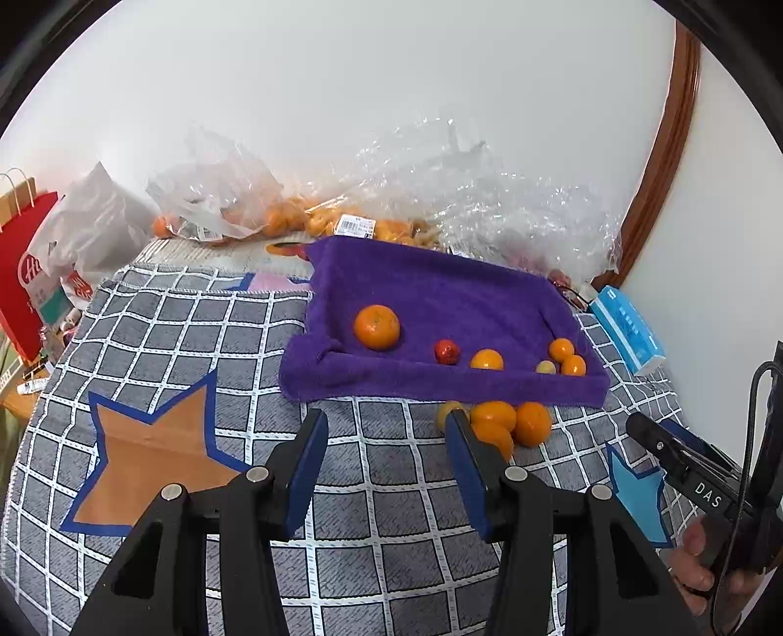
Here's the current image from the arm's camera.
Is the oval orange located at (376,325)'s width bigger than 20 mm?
Yes

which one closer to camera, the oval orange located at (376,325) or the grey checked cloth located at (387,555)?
The grey checked cloth sits closer.

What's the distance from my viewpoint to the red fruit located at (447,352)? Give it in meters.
Depth: 0.275 m.

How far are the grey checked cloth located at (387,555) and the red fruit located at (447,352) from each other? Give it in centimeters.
Best guess: 18.2 cm.

